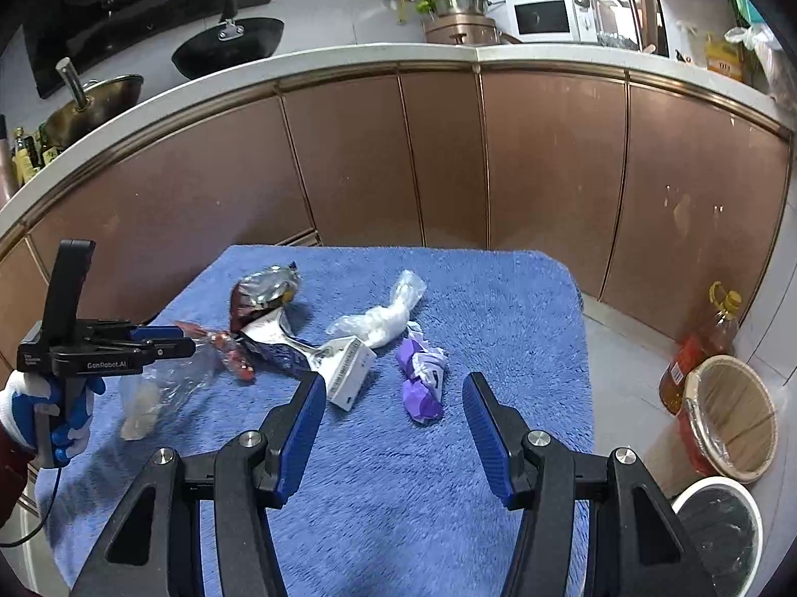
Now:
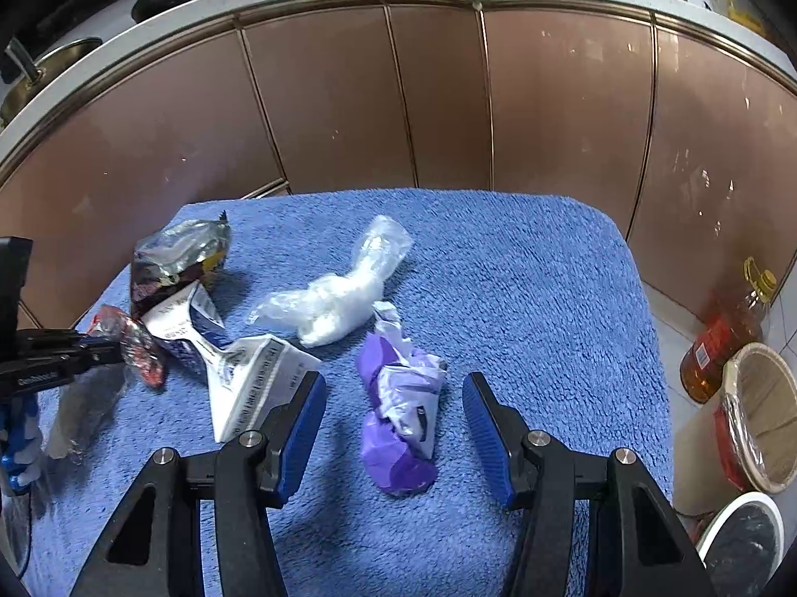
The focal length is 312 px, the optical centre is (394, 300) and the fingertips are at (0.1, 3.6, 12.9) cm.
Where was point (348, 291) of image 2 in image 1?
[390, 316]
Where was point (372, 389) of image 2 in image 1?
[408, 365]
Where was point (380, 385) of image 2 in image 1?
[413, 362]
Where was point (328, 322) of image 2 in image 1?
[378, 334]
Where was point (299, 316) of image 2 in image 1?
[361, 330]
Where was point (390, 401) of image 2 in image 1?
[419, 368]
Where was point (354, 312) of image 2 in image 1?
[393, 328]
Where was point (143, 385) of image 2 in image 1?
[231, 379]
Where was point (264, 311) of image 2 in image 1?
[339, 327]
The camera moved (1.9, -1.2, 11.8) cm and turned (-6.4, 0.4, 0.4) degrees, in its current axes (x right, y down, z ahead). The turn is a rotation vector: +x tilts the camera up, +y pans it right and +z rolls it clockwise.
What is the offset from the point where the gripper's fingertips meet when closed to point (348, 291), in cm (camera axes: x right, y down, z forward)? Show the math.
Same point in image 1: (390, 316)
Lens distortion: small
Without the rotation = (390, 316) rotated by (6.4, -0.4, -0.4) degrees = (388, 281)
Shift in x = 388 - 348 = 40 px
Pixels from centre = 388 - 394 = -6 px
Depth = (focal length * move right - pixels from centre * move ahead) / shift = (312 * 1.9 - (-6) * 11.8) / 40 = (592.8 - (-70.8)) / 40 = 663.6 / 40 = 16.6 cm
Right of the camera = (x - centre x) * depth / focal length = (348 - 394) * 16.6 / 312 = -2.4 cm
Down from the camera = (y - centre y) * depth / focal length = (291 - 300) * 16.6 / 312 = -0.5 cm
Offset = (right, down, depth) - fingertips = (-2.4, -0.5, 16.6) - (0.1, 3.6, 12.9) = (-2.5, -4.1, 3.7) cm
Between the fingers? no
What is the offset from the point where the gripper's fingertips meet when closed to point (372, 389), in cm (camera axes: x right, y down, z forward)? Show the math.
Same point in image 1: (408, 365)
Lens distortion: small
Without the rotation = (408, 365) rotated by (6.4, -0.4, -0.4) degrees = (406, 329)
Shift in y = 329 - 389 = -60 px
Pixels from centre = 329 - 300 = 29 px
Depth = (focal length * move down - pixels from centre * move ahead) / shift = (312 * (-1.2) - 29 * 11.8) / (-60) = (-374.4 - 342.2) / (-60) = -716.6 / (-60) = 11.9 cm
Right of the camera = (x - centre x) * depth / focal length = (372 - 394) * 11.9 / 312 = -0.8 cm
Down from the camera = (y - centre y) * depth / focal length = (389 - 300) * 11.9 / 312 = 3.4 cm
Offset = (right, down, depth) - fingertips = (-0.8, 3.4, 11.9) - (0.1, 3.6, 12.9) = (-0.9, -0.2, -1.0) cm
Between the fingers? yes
